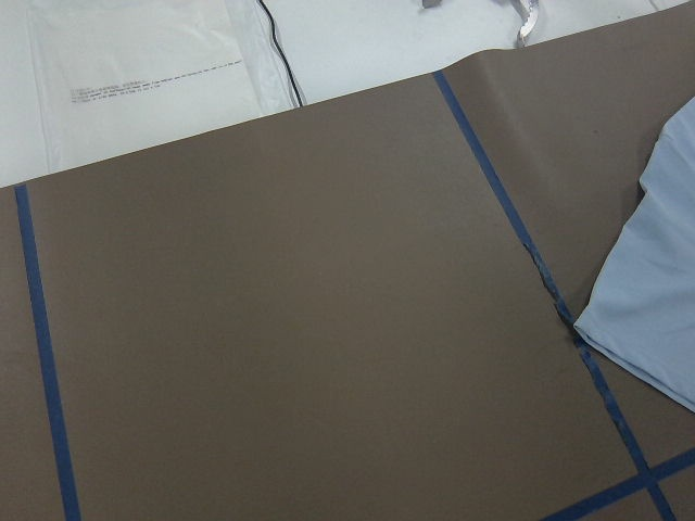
Based on this photo, what's the distance between pixel (278,486) and pixel (667,28)? Report lengths in inches.
23.9 inches
Based on this photo, what's the distance between pixel (528,84) and pixel (420,376)? Report lengths in inches.
12.5 inches
Based on this photo, what's the distance between pixel (228,274) and pixel (127,275)? Report lengths in inches.
3.2 inches
What depth would a depth sensor at the camera report for pixel (228,274)? Report lengths in inches.
16.6 inches
Depth estimate for pixel (297,396), please. Report lengths in inches.
15.3 inches
